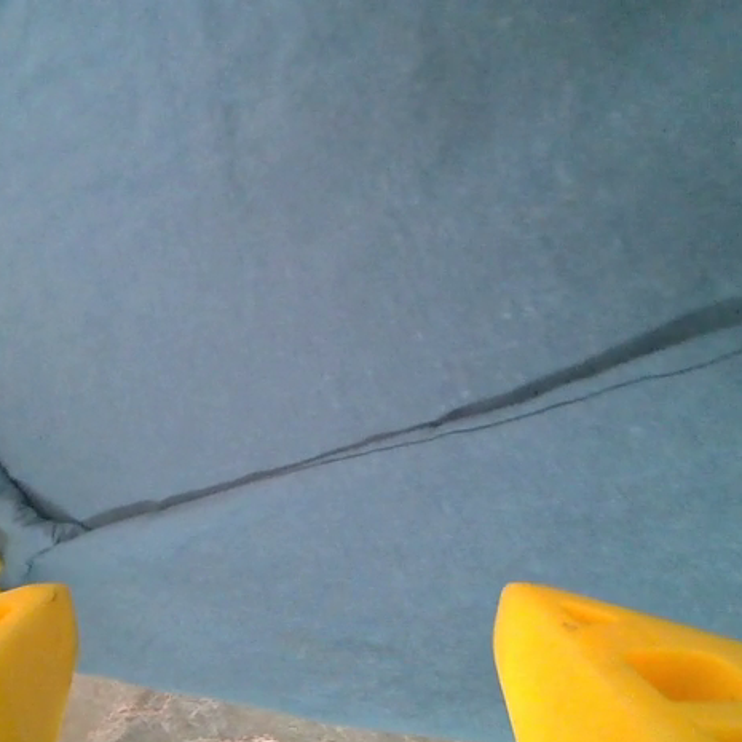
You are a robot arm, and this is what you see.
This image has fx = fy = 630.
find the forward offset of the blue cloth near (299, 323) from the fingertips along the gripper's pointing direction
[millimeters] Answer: 136 mm
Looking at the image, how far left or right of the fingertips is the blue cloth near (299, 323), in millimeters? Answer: Right 5 mm
